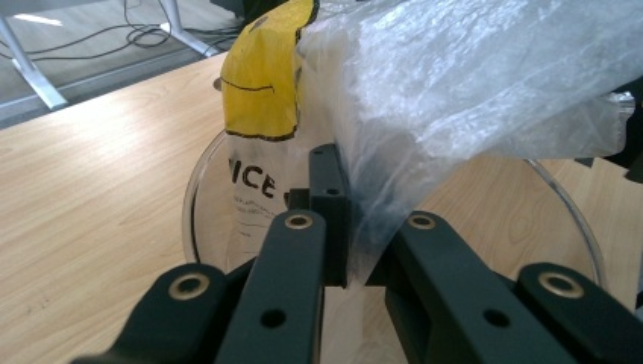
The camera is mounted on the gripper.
distance camera to the point at 87,147 (centimetres) = 36.0
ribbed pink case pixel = not in frame
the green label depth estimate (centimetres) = green label not found
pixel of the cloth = not in this picture
range to the point at 296,205 (centimetres) = 9.6
